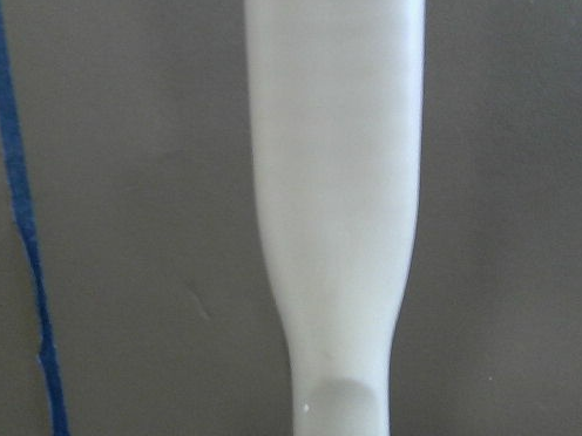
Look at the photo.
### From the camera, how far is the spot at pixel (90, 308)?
9.9 inches.

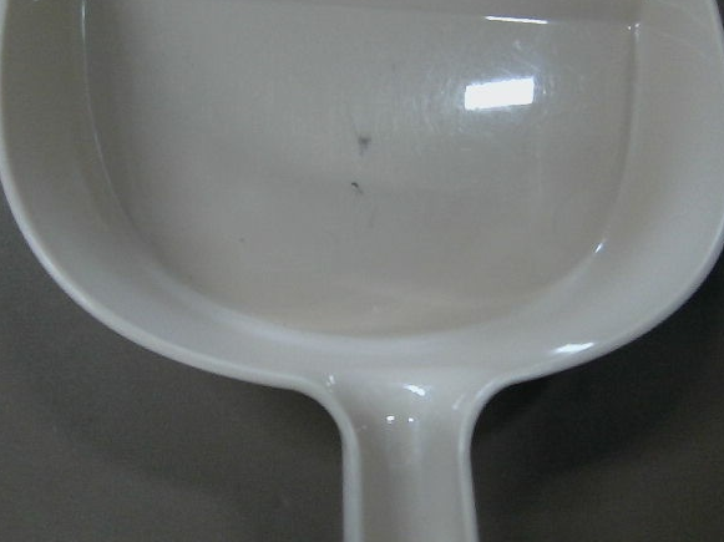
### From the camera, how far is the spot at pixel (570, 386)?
8.1 inches.

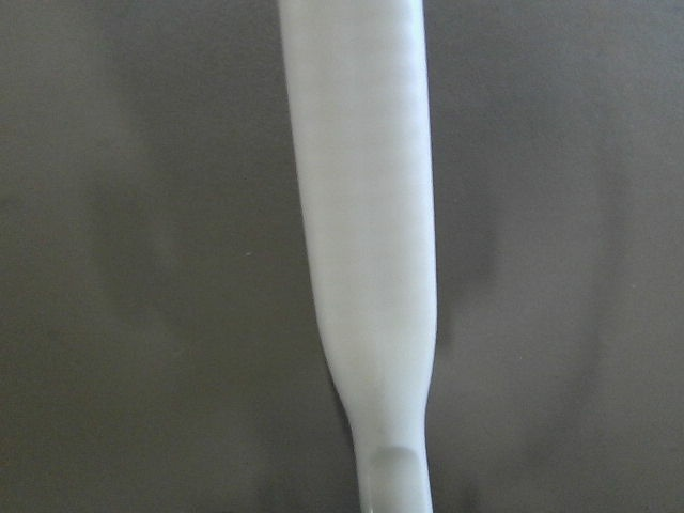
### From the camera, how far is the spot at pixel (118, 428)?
8.8 inches.

